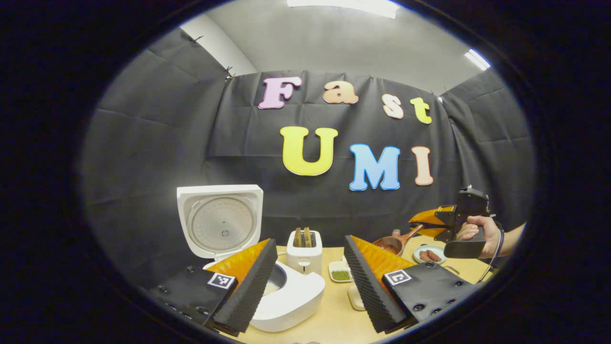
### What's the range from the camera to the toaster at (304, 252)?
Its depth is about 49.0cm.

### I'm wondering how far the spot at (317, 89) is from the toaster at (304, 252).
Around 114.2cm, point to point.

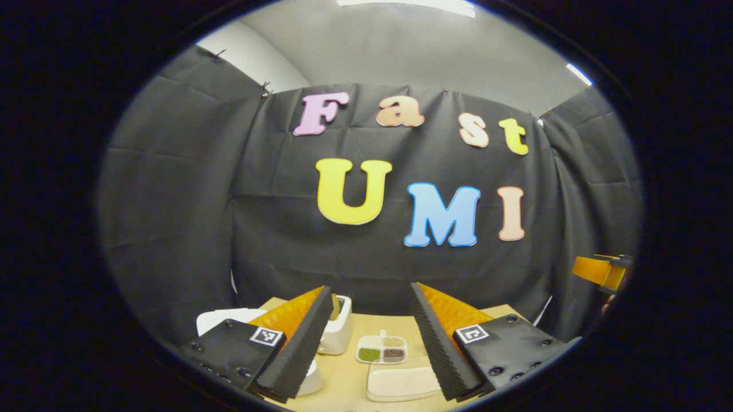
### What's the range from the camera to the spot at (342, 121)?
Its depth is about 88.8cm.

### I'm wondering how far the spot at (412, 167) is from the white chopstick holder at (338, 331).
Around 80.9cm, point to point.

